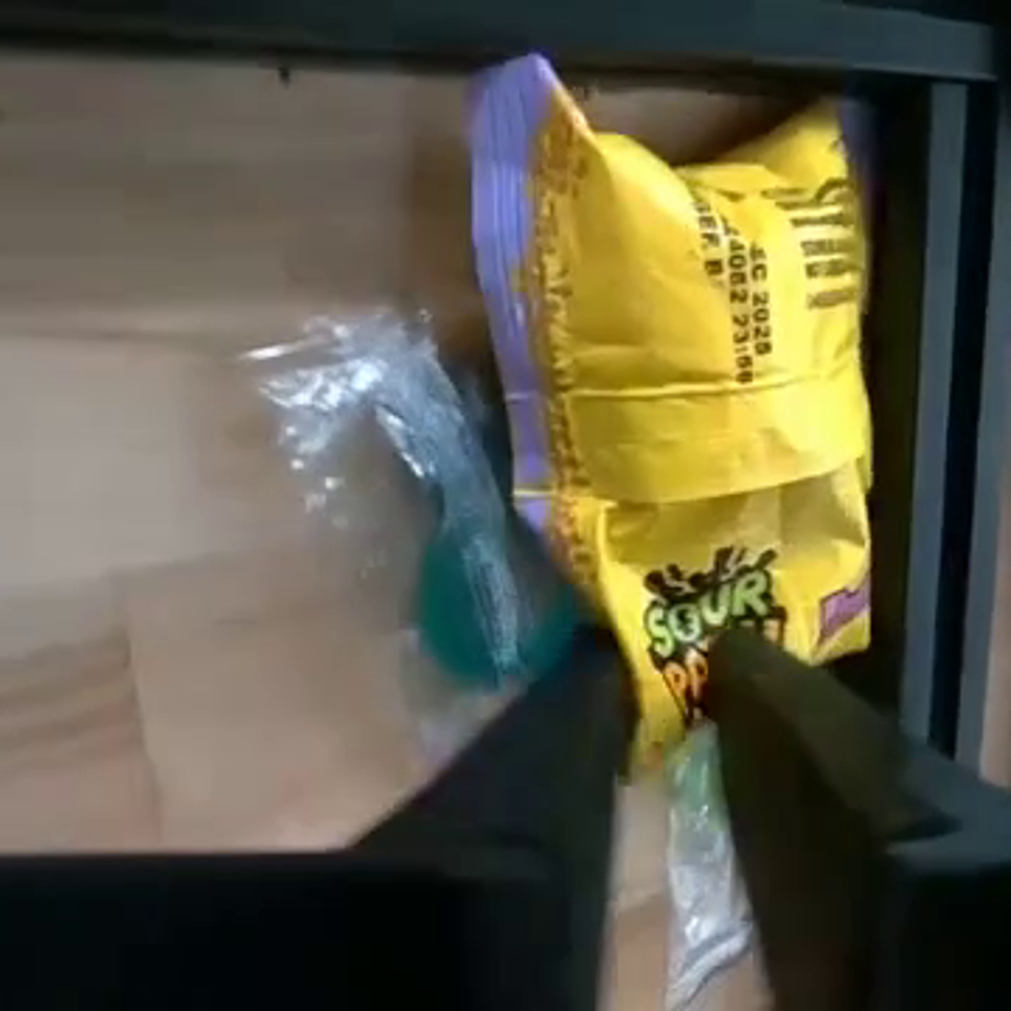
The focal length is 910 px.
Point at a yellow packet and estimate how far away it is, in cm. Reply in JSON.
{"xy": [700, 422], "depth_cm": 9.8}
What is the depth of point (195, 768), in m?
0.110
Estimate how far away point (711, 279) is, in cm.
9.6
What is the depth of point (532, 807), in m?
0.063
